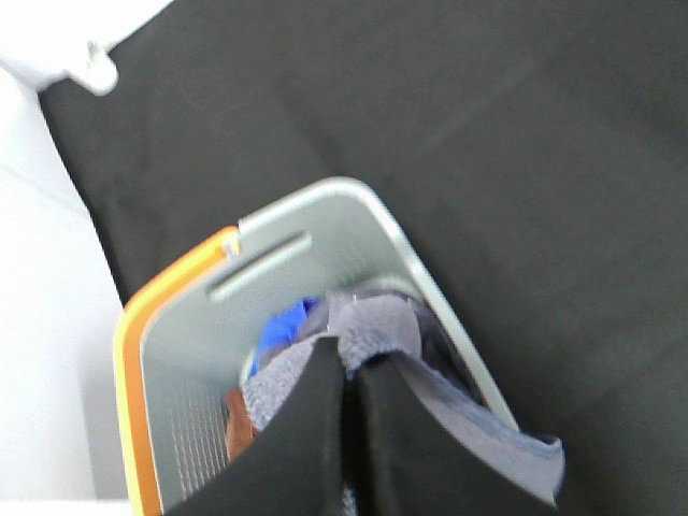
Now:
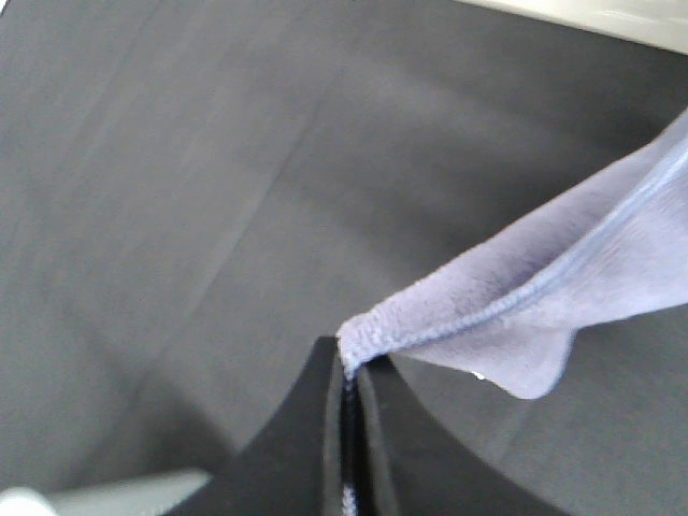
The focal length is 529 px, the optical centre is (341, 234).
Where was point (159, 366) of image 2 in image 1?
[374, 181]
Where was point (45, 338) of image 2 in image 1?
[270, 137]
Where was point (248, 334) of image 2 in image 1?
[469, 176]
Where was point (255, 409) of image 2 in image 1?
[459, 232]
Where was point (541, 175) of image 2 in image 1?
out of view
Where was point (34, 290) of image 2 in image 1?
[270, 100]
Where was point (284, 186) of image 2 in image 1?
[539, 71]
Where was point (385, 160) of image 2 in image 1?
[648, 71]
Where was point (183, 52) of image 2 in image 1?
out of view
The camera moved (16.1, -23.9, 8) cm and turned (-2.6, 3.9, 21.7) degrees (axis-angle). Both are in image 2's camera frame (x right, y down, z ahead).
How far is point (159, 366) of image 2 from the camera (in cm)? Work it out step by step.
Same point in image 1: (374, 181)
Lens distortion: small
Corrected for the turn = (374, 181) rotated by (2.6, -3.9, -21.7) degrees = (312, 155)
Disparity in y = 155 − 366 = -211 px
Pixels from centre = 155 − 234 = -79 px
Depth = (focal length × move down − pixels from centre × move ahead) / disparity = (529 × (-23.9) − (-79) × 8) / (-211) = (-12643.1 − (-632)) / (-211) = -12011.1 / (-211) = 56.9 cm
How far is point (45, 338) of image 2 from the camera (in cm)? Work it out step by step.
Same point in image 1: (270, 137)
Lens distortion: small
Corrected for the turn = (270, 137) rotated by (2.6, -3.9, -21.7) degrees = (197, 152)
Disparity in y = 152 − 338 = -186 px
Pixels from centre = 152 − 234 = -82 px
Depth = (focal length × move down − pixels from centre × move ahead) / disparity = (529 × (-23.9) − (-82) × 8) / (-186) = (-12643.1 − (-656)) / (-186) = -11987.1 / (-186) = 64.4 cm
